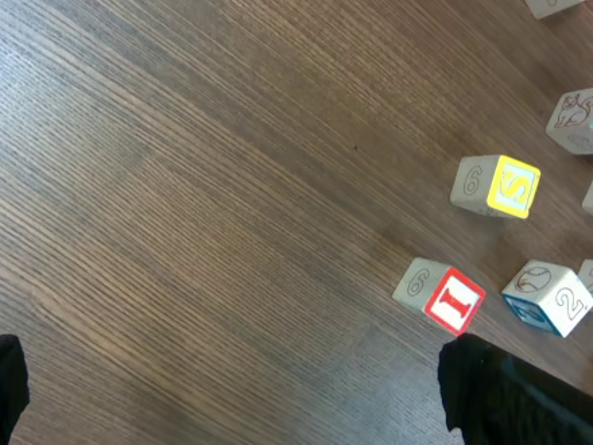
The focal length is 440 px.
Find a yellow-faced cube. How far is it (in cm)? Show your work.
Pixel: (496, 184)
Edge pixels: (485, 215), (505, 156)
Apparent span = √((505 - 485)² + (215 - 156)²) = 62 px
Actual span ≈ 3.4 cm
Depth = focal length × actual span / apparent span = 440 × 3.4 / 62 = 24.1 cm
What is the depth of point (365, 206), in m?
0.256
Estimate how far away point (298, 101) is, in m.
0.245
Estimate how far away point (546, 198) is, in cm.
28.5
